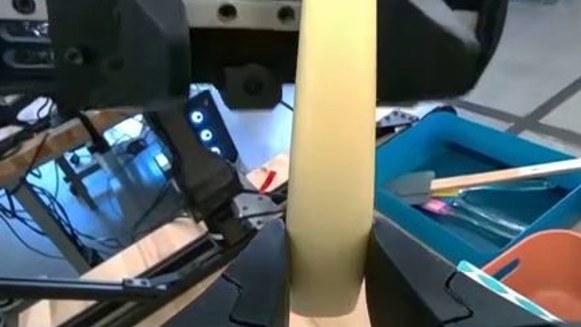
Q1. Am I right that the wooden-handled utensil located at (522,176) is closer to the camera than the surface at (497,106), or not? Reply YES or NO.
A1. YES

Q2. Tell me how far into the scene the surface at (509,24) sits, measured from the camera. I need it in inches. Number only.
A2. 114.6

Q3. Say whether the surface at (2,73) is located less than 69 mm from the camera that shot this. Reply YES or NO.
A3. NO

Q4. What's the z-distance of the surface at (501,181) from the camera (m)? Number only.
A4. 0.552

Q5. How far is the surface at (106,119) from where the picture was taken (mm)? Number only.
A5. 1475

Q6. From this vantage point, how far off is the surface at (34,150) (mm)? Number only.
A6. 1376

